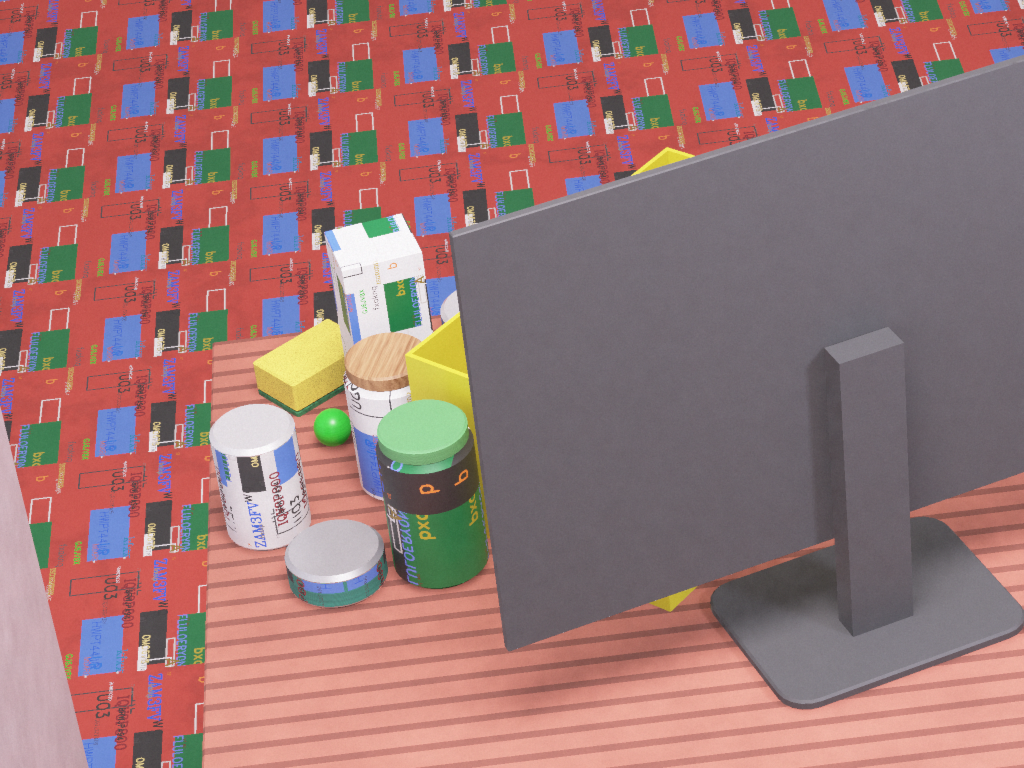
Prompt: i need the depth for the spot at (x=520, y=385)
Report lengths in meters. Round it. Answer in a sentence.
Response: I'd estimate 2.3 metres.

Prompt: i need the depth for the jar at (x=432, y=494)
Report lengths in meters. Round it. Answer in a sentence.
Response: I'd estimate 2.5 metres.

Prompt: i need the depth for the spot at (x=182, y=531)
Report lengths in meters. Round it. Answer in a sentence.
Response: I'd estimate 4.0 metres.

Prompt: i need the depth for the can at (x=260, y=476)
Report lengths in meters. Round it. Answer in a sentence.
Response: I'd estimate 2.6 metres.

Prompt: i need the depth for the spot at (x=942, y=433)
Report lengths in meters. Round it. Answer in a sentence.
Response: I'd estimate 2.4 metres.

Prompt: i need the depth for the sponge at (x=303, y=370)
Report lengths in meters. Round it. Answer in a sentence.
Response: I'd estimate 2.8 metres.

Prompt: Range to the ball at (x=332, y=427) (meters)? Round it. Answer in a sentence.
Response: I'd estimate 2.8 metres.

